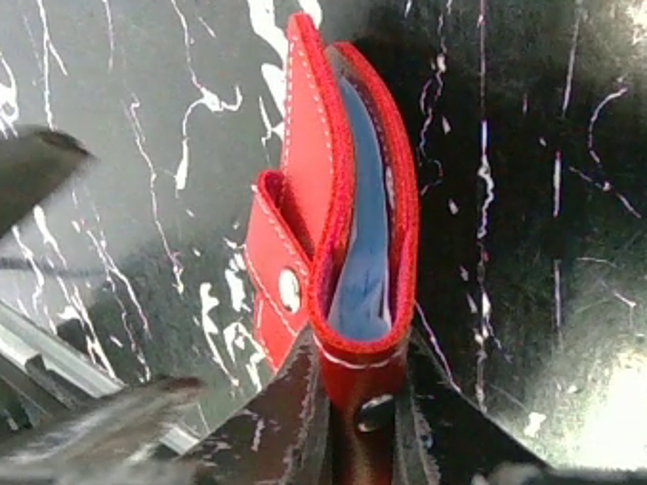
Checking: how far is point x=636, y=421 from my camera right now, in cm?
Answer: Around 14 cm.
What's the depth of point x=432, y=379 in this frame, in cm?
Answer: Around 11 cm.
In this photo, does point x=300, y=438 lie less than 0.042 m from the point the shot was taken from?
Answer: No.
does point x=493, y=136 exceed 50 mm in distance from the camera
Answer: Yes.
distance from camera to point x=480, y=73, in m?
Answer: Around 0.13 m.
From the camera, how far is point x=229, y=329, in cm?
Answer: Around 24 cm.
